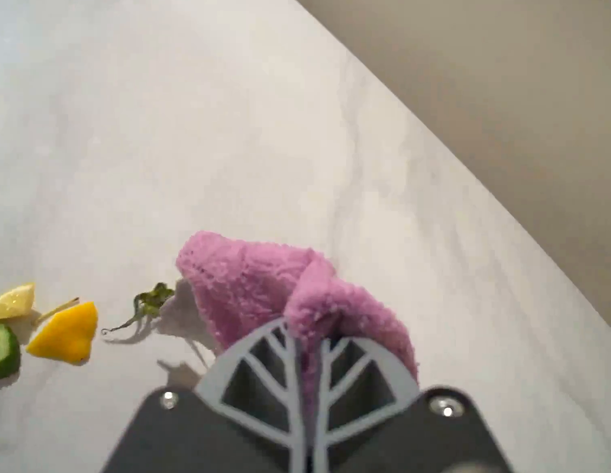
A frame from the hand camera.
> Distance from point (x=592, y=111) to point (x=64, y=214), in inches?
35.6 in
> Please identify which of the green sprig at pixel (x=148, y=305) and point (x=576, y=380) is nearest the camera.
the green sprig at pixel (x=148, y=305)
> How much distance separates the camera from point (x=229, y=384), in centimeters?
7.9 cm
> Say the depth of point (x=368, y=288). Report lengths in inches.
14.3 in
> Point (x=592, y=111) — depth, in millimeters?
712 mm
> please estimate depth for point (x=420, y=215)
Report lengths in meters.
0.512 m
